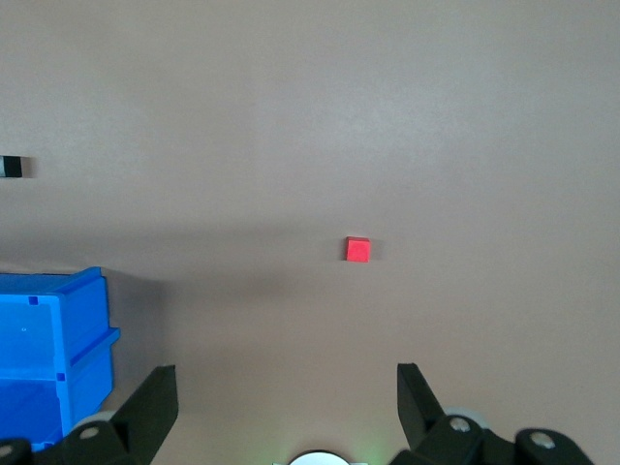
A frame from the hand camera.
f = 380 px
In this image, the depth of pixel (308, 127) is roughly 24.2 inches.
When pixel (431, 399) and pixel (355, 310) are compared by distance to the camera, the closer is pixel (431, 399).
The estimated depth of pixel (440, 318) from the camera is 26.2 inches.
